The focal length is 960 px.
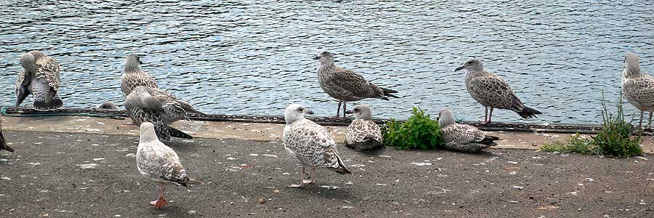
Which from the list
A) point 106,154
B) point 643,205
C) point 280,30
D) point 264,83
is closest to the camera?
point 643,205

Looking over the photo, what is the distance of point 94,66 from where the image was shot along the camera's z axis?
1638 centimetres

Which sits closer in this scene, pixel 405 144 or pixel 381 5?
pixel 405 144

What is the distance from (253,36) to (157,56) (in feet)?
7.46

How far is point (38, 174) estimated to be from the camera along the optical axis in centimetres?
942

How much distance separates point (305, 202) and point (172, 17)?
12.4 meters

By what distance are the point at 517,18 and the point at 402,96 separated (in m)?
6.37

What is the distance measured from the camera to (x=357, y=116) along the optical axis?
10.9m

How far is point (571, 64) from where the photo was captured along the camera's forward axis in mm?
16188

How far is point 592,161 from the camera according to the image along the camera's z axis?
391 inches

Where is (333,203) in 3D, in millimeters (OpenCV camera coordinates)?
(56, 847, 8617)

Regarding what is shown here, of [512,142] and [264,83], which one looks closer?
[512,142]

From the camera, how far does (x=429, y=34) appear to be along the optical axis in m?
18.5

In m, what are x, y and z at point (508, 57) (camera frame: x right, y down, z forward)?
(3.16, -0.89, 16.70)

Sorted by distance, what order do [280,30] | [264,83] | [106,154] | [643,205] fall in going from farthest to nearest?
[280,30] > [264,83] > [106,154] > [643,205]

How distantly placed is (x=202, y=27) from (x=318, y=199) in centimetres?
1115

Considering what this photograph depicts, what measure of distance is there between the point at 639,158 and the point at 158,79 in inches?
322

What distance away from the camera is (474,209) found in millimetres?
8430

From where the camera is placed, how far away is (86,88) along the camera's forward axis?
589 inches

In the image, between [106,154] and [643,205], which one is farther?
[106,154]

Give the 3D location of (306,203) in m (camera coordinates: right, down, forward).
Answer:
(-0.19, 0.85, 8.59)

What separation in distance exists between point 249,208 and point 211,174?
1173mm

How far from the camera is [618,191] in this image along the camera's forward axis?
8883mm
